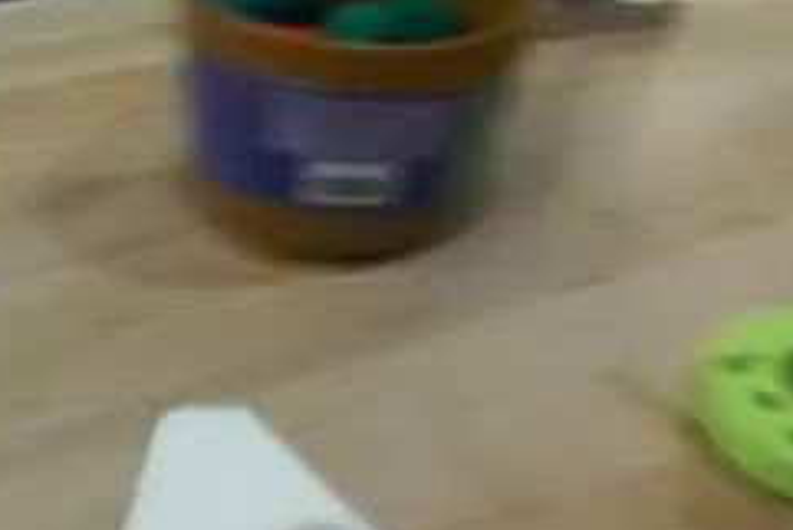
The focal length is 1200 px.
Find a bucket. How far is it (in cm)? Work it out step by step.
Location: (340, 130)
Endpoints: (185, 79), (508, 79)
Size in pixels = 508 - 185 = 323 px
True size ≈ 11.8 cm
Depth = focal length × true size / size in pixels = 1200 × 11.8 / 323 = 43.8 cm
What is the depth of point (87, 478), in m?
0.37
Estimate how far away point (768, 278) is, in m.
0.50
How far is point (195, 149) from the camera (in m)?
0.47
